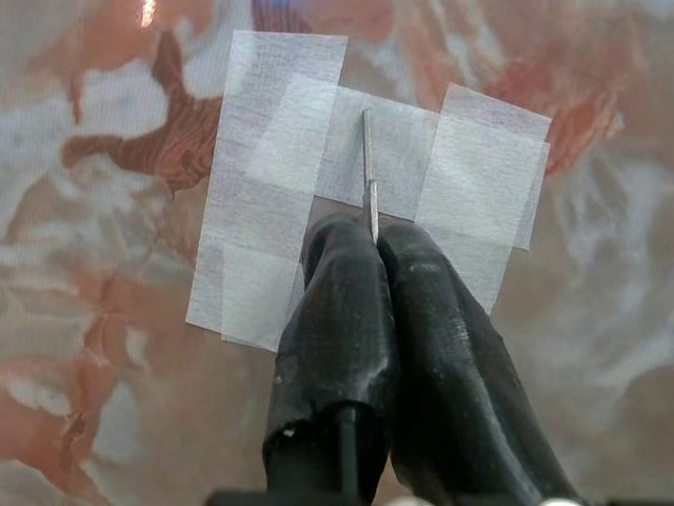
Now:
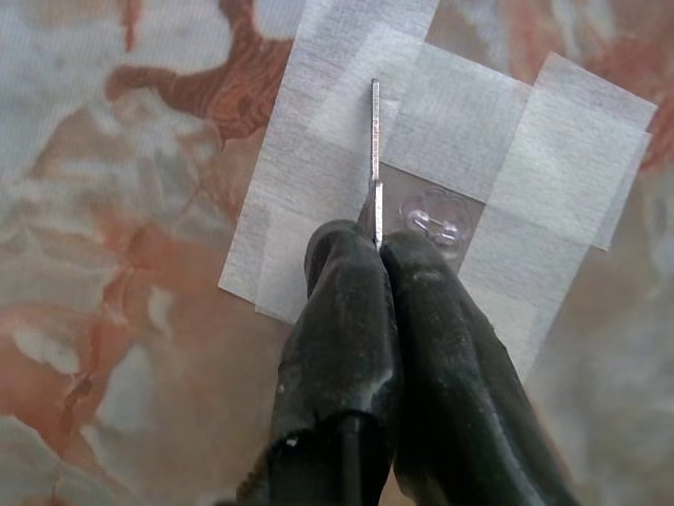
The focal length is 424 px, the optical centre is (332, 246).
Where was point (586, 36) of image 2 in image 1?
[480, 65]
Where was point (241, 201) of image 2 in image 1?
[196, 244]
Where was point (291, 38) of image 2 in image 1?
[220, 96]
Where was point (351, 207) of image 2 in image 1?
[294, 238]
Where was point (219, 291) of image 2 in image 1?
[187, 326]
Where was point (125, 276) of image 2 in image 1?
[102, 322]
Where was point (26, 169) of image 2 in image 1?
[0, 237]
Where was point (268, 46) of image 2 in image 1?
[200, 105]
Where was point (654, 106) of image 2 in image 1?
[549, 119]
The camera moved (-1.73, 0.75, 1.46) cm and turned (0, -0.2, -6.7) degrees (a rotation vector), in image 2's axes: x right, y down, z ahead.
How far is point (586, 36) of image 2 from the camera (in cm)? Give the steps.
Match in image 1: (480, 65)
Lens distortion: small
With the camera's turn undone = (480, 65) rotated by (0, 0.2, 6.7) degrees = (502, 83)
Parallax in x = 502 − 586 = -84 px
Pixels from centre = 502 − 332 = 170 px
Depth = (focal length × move right − pixels from centre × move ahead) ÷ parallax = (424 × (-1.73) − 170 × 1.46) ÷ (-84) = (-733.52 − 248.2) ÷ (-84) = -981.72 ÷ (-84) = 11.7 cm
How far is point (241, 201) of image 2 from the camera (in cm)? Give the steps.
Match in image 1: (196, 244)
Lens distortion: small
With the camera's turn undone = (196, 244) rotated by (0, 0.2, 6.7) degrees = (199, 228)
Parallax in x = 199 − 241 = -42 px
Pixels from centre = 199 − 332 = -133 px
Depth = (focal length × move right − pixels from centre × move ahead) ÷ parallax = (424 × (-1.73) − (-133) × 1.46) ÷ (-42) = (-733.52 − (-194.18)) ÷ (-42) = -539.34 ÷ (-42) = 12.8 cm
